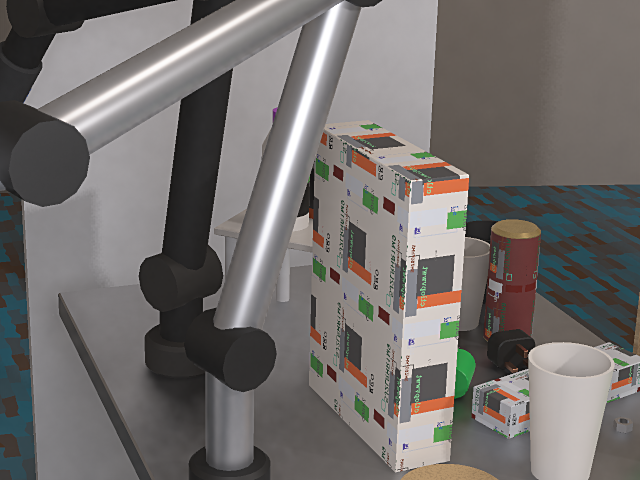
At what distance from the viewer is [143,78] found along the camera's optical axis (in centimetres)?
86.5

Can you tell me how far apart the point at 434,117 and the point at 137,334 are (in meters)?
2.770

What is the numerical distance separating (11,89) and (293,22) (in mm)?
589

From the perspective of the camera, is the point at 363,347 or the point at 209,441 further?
the point at 363,347

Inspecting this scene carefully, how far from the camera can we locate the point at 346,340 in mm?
1251

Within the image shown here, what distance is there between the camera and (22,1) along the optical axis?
4.640 feet

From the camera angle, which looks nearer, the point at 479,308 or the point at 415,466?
the point at 415,466

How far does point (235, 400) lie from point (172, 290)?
0.830ft

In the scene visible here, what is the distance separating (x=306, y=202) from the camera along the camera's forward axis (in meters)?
1.400

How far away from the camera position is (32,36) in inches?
56.00

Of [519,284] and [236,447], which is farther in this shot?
[519,284]

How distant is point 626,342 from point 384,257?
81.59 inches

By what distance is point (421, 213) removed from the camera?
3.643 feet

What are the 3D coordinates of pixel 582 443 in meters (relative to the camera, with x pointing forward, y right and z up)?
(1.156, 0.228, -0.177)

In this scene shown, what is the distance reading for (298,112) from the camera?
105.5 centimetres

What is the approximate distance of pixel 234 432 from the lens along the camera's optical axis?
3.622 ft

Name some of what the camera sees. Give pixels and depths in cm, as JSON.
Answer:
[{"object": "box", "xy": [387, 290], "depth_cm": 115.9}, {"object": "nut", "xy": [623, 424], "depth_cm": 127.0}]

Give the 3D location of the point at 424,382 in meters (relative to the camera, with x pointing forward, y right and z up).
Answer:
(1.169, 0.092, -0.125)
